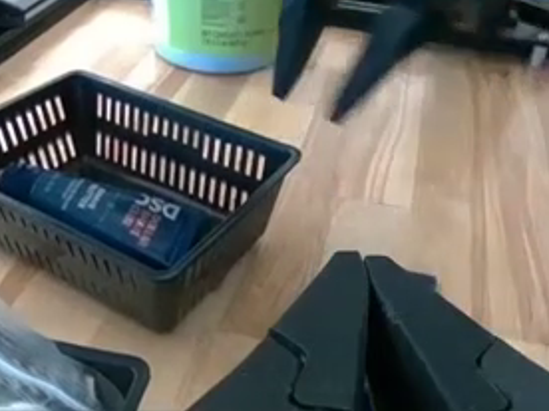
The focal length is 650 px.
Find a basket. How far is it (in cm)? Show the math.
Position in the image: (88, 128)
Edges: (47, 271), (141, 94)
Span in pixels = √((141 − 47)² + (271 − 94)²) = 200 px
Real span ≈ 10.7 cm
Depth = focal length × real span ÷ span in pixels = 650 × 10.7 ÷ 200 = 34.8 cm
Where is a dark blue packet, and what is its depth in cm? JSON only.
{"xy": [150, 227], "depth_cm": 30.7}
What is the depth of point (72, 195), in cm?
31.1
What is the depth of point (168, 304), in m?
0.271
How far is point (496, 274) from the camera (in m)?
0.340
